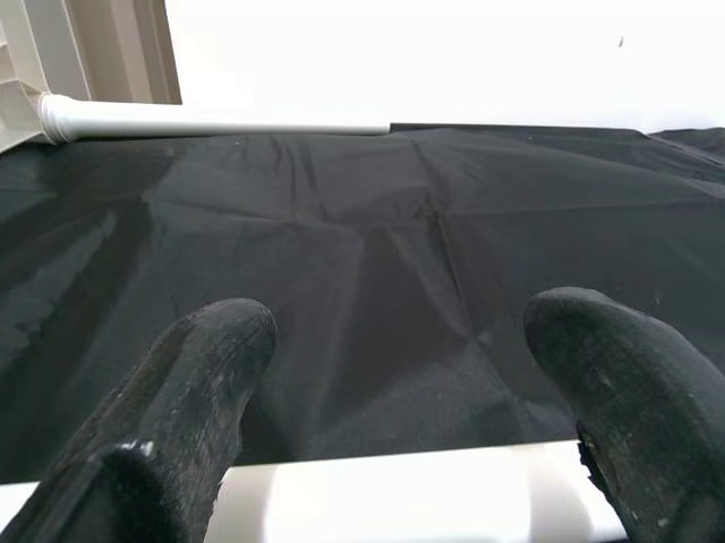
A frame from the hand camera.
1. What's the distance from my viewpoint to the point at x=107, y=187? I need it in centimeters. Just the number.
35.0
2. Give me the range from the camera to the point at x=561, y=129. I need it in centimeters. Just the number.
54.0
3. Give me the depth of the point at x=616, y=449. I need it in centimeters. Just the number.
7.3
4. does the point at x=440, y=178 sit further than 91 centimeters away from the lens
no
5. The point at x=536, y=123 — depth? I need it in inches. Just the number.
21.6
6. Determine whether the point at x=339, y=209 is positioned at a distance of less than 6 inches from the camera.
no
